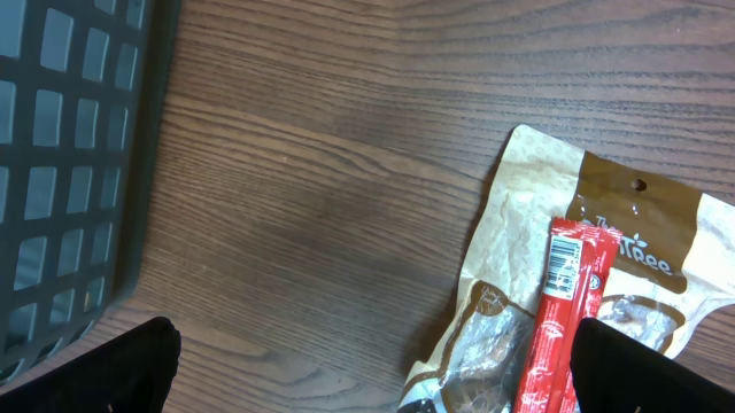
1. Work out how far pixel (x=113, y=203) is from the camera's viewpoint. [millimeters] Write numbers in words.
two hundred thirty-three millimetres
2. Depth estimate for pixel (x=67, y=126), please. [millimeters] Write numbers in words.
one hundred eighty-six millimetres
3. How far into the scene is pixel (x=714, y=173), counting from the camera? [millimeters] Write numbers in words.
two hundred sixteen millimetres
4. Pixel (x=385, y=165) — depth? [millimeters] Write numbers in words.
two hundred fifty millimetres
5. distance from pixel (x=52, y=305) to pixel (x=315, y=113)? [millimeters] Write numbers in words.
one hundred ninety millimetres
6. What is the distance between the camera and pixel (x=709, y=85)? [millimeters] Write numbers in words.
two hundred twelve millimetres
